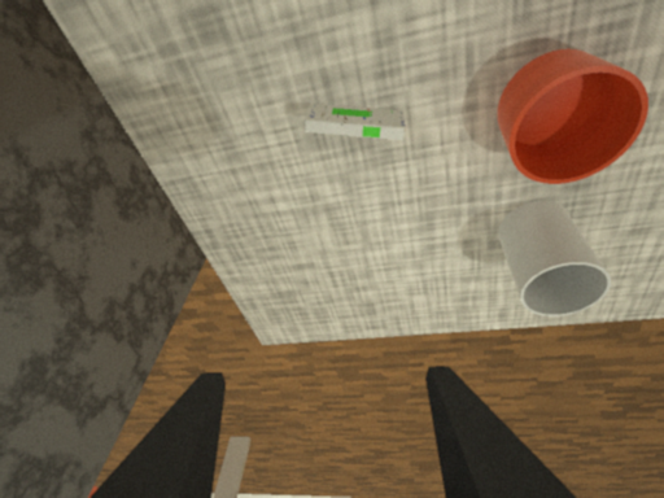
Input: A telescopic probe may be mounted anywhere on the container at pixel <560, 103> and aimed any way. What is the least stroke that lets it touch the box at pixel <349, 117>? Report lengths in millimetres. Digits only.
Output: 66
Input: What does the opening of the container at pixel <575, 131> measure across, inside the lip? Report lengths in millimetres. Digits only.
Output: 70
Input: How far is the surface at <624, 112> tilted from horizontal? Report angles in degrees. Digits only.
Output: 86
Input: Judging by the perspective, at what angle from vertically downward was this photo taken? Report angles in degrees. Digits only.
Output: 42
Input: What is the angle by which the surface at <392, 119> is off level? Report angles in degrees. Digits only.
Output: 90
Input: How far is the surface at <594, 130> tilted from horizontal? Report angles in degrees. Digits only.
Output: 86
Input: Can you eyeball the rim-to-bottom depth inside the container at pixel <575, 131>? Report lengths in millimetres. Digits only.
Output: 46
